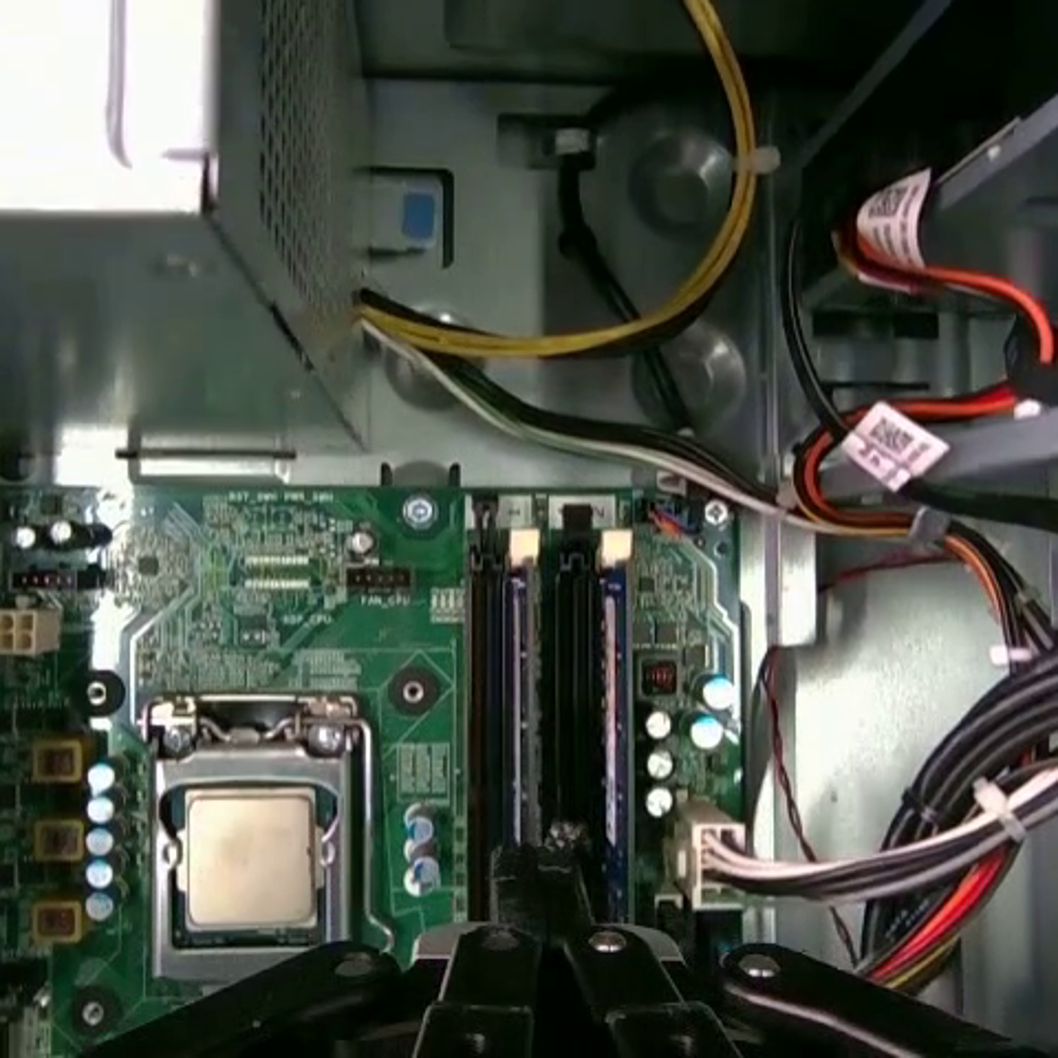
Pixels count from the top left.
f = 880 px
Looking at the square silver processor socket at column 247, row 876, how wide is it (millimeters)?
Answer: Maybe 31 mm.
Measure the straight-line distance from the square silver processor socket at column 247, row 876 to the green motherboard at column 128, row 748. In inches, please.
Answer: I get 1.6 in.
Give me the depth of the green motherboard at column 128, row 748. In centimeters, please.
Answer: It's roughly 20.6 cm from the lens.
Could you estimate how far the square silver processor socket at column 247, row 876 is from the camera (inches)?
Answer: It's 8.0 in away.
